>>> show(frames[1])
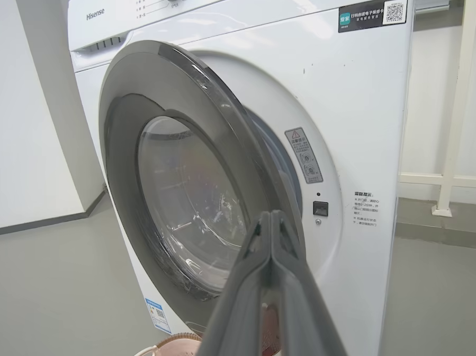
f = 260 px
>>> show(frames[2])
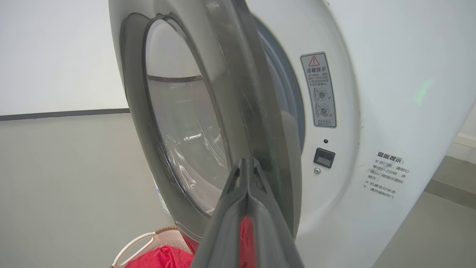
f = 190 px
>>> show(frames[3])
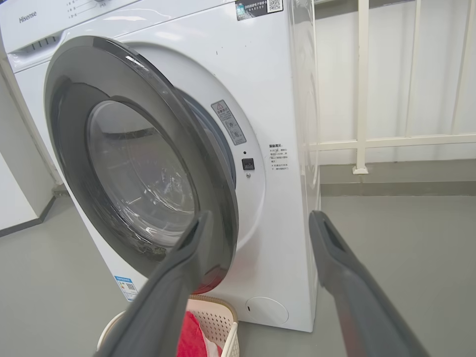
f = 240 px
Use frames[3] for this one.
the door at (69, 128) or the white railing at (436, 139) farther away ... the white railing
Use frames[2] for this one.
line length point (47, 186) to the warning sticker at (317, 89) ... 110.4 centimeters
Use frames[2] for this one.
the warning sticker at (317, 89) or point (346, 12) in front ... point (346, 12)
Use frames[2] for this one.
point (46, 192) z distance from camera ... 76.7 centimeters
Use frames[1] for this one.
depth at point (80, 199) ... 156.5 centimeters
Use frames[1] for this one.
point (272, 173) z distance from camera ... 20.5 centimeters
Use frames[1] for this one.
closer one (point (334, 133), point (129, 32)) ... point (334, 133)
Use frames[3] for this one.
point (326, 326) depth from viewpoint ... 58.0 centimeters
